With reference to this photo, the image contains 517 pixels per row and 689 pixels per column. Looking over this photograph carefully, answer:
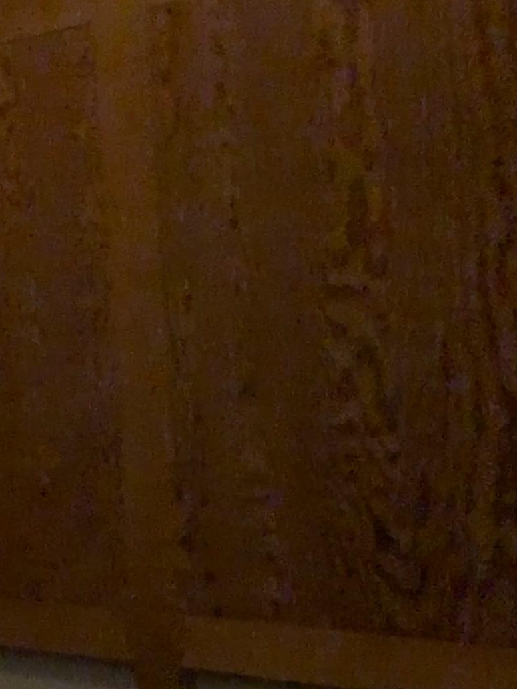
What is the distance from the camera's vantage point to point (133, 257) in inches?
78.1

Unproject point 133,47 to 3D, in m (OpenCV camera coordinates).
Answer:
(-0.23, -0.54, 1.97)

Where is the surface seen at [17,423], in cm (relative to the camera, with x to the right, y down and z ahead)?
(-48, 16, 213)

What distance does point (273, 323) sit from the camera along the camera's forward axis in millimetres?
1861

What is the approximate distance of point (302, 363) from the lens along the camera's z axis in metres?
1.84

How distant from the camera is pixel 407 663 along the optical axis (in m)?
1.77

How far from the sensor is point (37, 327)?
82.3 inches

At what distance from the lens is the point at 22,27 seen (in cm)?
209

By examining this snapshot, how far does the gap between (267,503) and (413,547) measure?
0.27 meters

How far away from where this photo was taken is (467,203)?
1.69m

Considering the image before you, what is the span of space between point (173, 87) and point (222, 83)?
0.34ft

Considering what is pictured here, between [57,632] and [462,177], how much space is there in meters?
1.17

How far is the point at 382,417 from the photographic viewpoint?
1772 millimetres

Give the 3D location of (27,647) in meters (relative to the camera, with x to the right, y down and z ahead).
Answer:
(-0.47, 0.62, 2.16)

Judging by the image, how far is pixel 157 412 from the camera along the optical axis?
6.48 ft
